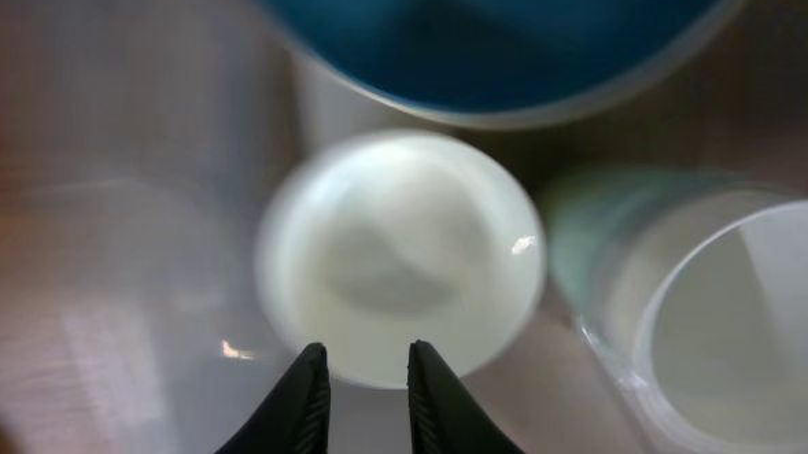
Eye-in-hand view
**how far till the fingertips are even with the blue bowl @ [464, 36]
No need to be exact.**
140 mm forward.

**Does the ray from the fingers go within 29 mm of the blue bowl? Yes or no?**
No.

